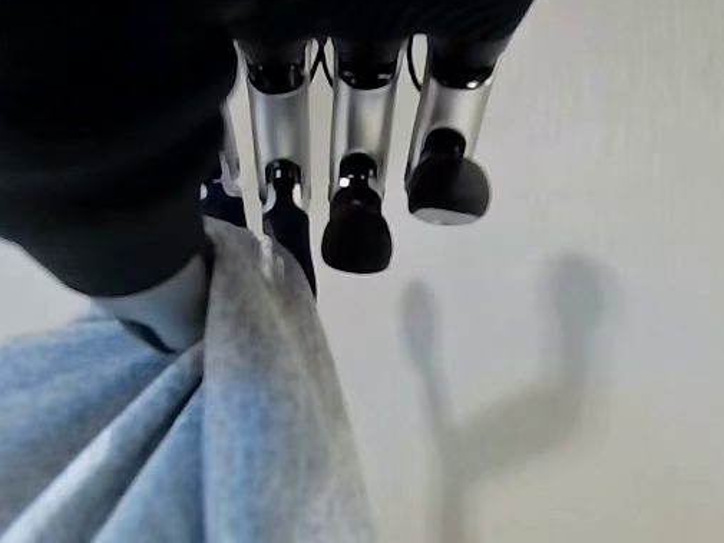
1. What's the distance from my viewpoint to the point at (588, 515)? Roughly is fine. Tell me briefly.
From where the picture was taken, the point at (588, 515) is about 10 in away.
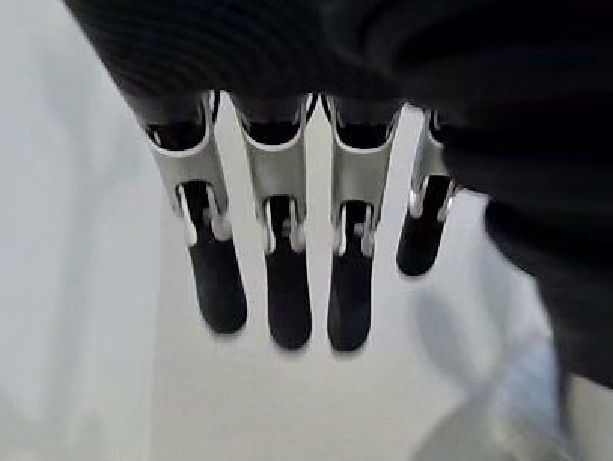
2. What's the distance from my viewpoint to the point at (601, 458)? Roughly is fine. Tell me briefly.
From where the picture was taken, the point at (601, 458) is about 6 in away.
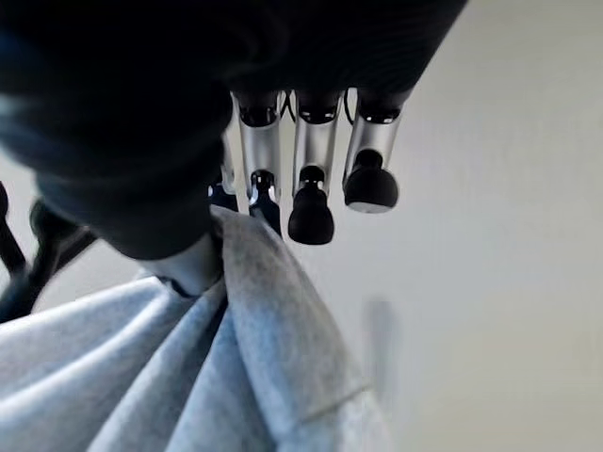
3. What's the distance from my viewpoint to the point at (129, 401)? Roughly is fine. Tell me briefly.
From where the picture was taken, the point at (129, 401) is about 3 in away.
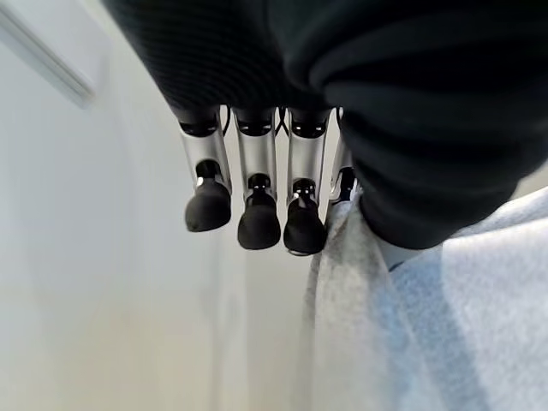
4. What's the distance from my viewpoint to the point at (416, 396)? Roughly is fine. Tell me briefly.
From where the picture was taken, the point at (416, 396) is about 4 in away.
